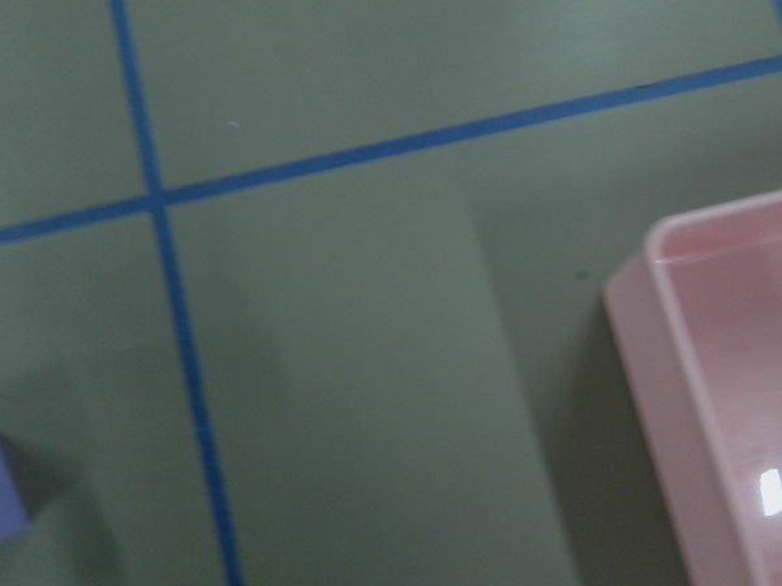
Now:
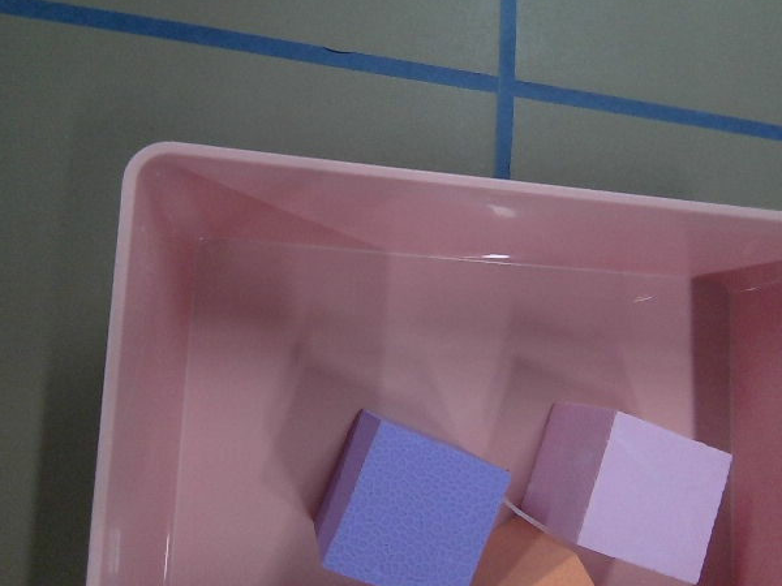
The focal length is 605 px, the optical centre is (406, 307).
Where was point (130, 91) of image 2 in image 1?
[469, 181]
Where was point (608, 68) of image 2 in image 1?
out of view
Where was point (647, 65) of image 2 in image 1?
out of view
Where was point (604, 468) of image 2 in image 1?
out of view
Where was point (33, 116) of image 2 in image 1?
[407, 225]
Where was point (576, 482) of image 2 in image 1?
out of view
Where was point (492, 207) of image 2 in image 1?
out of view
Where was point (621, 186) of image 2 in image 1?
out of view
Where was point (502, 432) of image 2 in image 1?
out of view
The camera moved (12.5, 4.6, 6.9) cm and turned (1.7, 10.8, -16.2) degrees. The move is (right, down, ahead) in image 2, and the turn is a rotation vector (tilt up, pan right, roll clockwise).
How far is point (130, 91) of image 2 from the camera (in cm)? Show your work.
In image 1: (469, 181)
Lens distortion: small
With the camera's turn undone = (469, 181) rotated by (-1.7, -10.8, 16.2) degrees = (386, 207)
Parallax in x = 386 - 130 = 256 px
Pixels from centre = 386 - 406 = -20 px
Depth = (focal length * move right - pixels from centre * move ahead) / parallax = (605 * 12.5 - (-20) * 6.9) / 256 = (7562.5 - (-138)) / 256 = 7700.5 / 256 = 30.1 cm
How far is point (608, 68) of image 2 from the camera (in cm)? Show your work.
In image 1: out of view, so can't triangulate
Depth by eye ~ 36.1 cm
